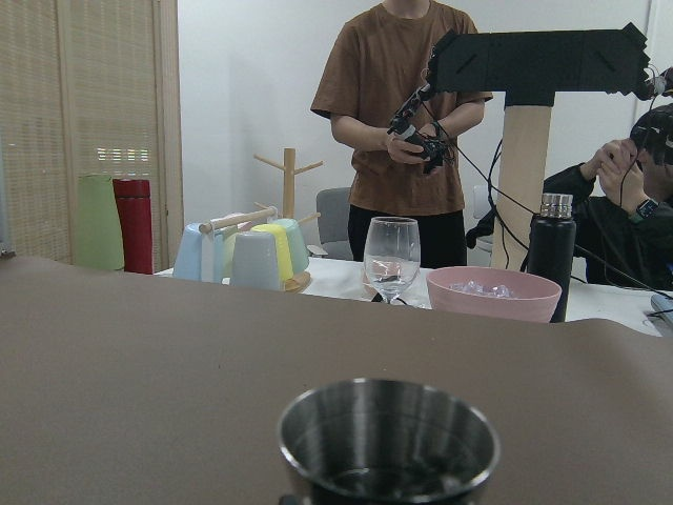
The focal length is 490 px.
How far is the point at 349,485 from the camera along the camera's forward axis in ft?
0.438

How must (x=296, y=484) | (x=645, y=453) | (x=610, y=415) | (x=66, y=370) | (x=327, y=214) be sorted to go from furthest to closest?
1. (x=327, y=214)
2. (x=66, y=370)
3. (x=610, y=415)
4. (x=645, y=453)
5. (x=296, y=484)

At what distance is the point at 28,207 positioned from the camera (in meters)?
1.361

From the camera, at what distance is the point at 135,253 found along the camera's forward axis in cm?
84.2

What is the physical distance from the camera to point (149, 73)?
1795 millimetres

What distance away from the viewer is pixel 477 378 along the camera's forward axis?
1.298ft

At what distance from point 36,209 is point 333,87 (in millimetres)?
938

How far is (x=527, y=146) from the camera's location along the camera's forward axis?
41.73 inches

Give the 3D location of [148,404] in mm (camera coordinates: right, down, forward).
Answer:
(-130, 103, 337)

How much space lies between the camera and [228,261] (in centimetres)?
79.9

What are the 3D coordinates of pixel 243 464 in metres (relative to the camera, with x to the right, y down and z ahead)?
(-0.053, 0.118, 0.275)

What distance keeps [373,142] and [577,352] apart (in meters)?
1.071

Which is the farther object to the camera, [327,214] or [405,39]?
[327,214]

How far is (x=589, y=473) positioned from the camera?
0.907 ft

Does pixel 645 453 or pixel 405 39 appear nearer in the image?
pixel 645 453

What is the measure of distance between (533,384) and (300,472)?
321 mm

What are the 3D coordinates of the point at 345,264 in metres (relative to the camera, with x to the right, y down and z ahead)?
(0.022, 0.024, 1.275)

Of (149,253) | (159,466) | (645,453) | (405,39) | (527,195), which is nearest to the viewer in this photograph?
(159,466)

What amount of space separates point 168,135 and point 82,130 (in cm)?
44.5

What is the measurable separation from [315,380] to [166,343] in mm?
151

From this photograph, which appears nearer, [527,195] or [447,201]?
[527,195]

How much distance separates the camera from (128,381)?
369 millimetres

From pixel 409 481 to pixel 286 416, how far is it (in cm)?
4.1
